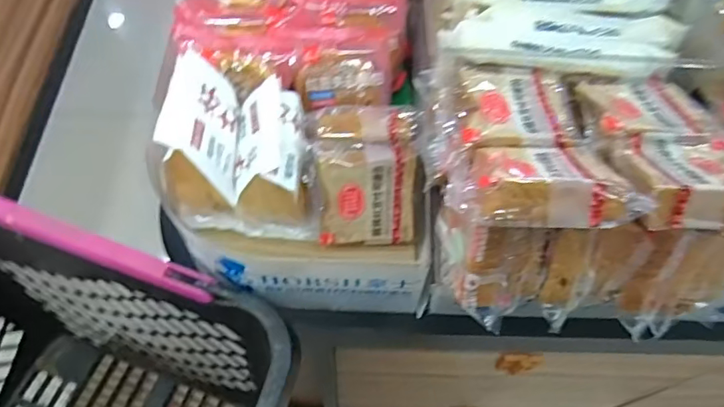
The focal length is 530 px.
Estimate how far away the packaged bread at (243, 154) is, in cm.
54.9
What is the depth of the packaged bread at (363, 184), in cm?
57.4
